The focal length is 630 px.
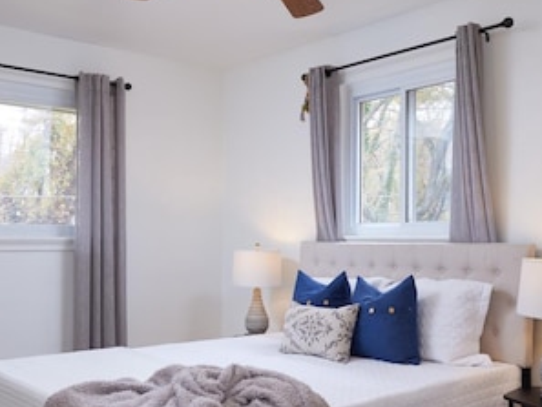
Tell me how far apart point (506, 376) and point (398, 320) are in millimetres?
561

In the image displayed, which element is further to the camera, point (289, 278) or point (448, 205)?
point (289, 278)

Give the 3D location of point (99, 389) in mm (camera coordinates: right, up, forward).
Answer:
(-622, -677, 2263)

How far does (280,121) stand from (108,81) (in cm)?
122

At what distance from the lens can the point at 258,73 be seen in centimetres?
486

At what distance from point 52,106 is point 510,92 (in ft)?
9.51

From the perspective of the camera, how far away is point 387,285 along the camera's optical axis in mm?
3338

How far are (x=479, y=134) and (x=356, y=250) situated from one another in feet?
3.23

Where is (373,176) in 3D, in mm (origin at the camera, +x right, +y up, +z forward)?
(657, 171, 4082)

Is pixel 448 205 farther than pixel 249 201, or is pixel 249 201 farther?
pixel 249 201

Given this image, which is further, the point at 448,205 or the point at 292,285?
the point at 292,285

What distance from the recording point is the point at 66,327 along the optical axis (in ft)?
13.9

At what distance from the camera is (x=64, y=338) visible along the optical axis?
4.23 meters

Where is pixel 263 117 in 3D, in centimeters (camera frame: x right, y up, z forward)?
(-5, 63, 480)

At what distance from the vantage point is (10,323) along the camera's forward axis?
400 cm

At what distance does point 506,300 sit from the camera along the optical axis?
121 inches

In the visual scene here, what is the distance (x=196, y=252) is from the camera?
16.3 ft

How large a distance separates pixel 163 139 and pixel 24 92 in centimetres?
102

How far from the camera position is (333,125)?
13.7 ft

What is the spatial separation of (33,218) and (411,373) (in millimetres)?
2725

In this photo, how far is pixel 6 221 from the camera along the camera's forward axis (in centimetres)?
412
